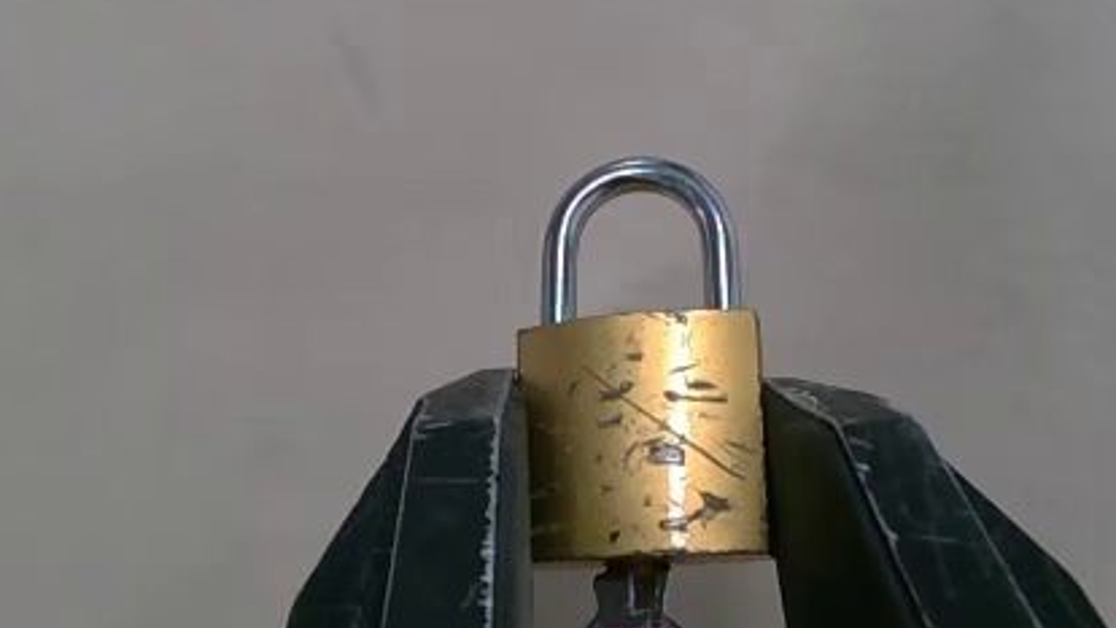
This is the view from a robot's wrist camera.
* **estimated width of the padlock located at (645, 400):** 0.9 inches
